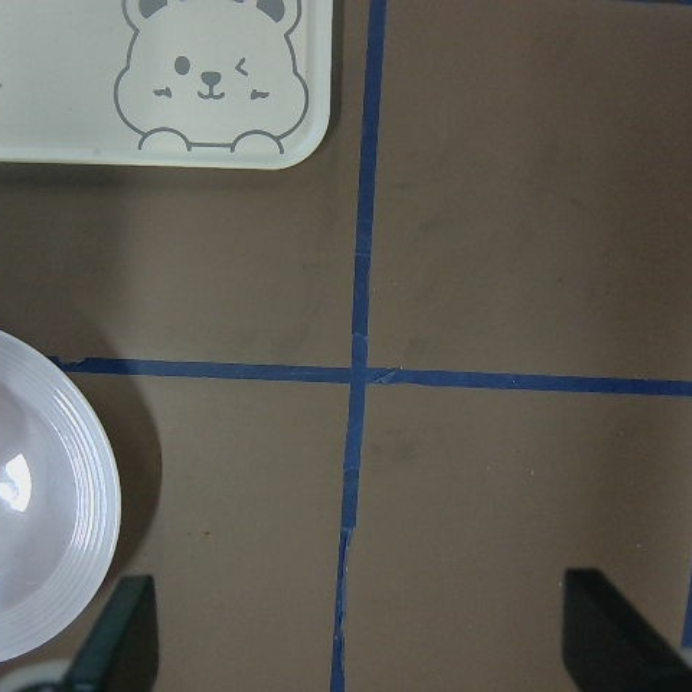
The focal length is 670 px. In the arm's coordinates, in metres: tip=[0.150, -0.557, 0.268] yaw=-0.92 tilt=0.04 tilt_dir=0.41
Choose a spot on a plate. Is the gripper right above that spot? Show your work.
Plate: at (6, 558)
Spot straight below the gripper: (321, 405)
Error right in the image ≈ -0.207 m
Error up in the image ≈ -0.096 m
Image right, in the arm's axes = (cos(yaw), sin(yaw)) = (cos(-0.92), sin(-0.92)) = (0.606, -0.796)
Image up, in the arm's axes = (-sin(yaw), cos(yaw)) = (0.796, 0.606)
Move = error right × image right + error up × image up = -0.207 × (0.606, -0.796) + (-0.096) × (0.796, 0.606) = (-0.202, 0.107) m
Goal = tip + move = (0.150, -0.557) + (-0.202, 0.107) = (-0.052, -0.450) m
Length of the move = √((-0.202)² + 0.107²) = 0.229 m
Lined up (within 0.02 m)? 0.229 ≥ 0.02, so no
